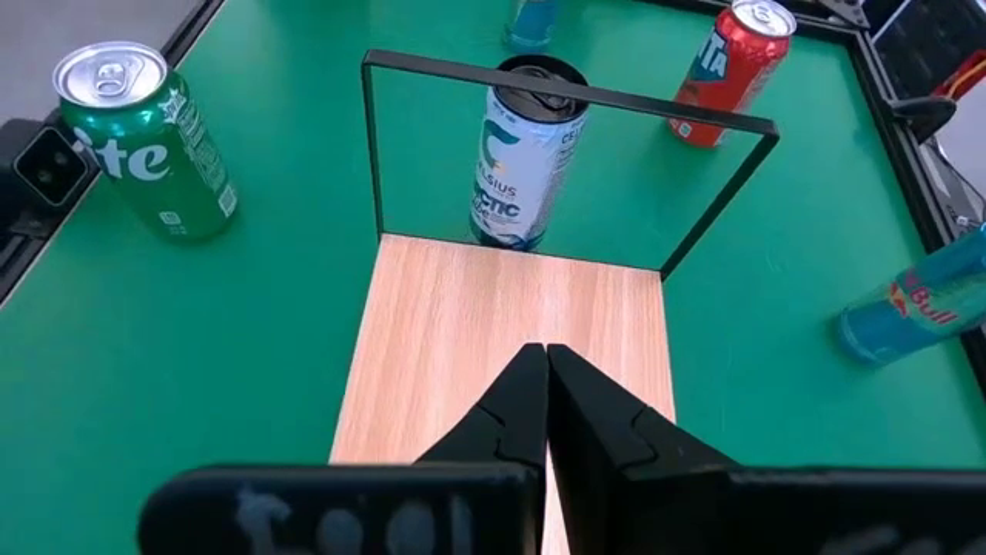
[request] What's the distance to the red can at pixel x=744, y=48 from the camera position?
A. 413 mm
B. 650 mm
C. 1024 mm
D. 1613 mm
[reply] A
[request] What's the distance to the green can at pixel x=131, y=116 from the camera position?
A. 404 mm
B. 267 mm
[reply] B
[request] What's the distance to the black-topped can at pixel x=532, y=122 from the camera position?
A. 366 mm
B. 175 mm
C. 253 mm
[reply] C
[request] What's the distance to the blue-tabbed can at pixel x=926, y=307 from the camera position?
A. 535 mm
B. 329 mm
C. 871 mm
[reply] B
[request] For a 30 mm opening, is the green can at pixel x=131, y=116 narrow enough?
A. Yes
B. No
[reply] B
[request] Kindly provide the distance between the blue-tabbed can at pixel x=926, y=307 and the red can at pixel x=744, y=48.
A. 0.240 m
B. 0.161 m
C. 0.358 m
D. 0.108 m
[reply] A
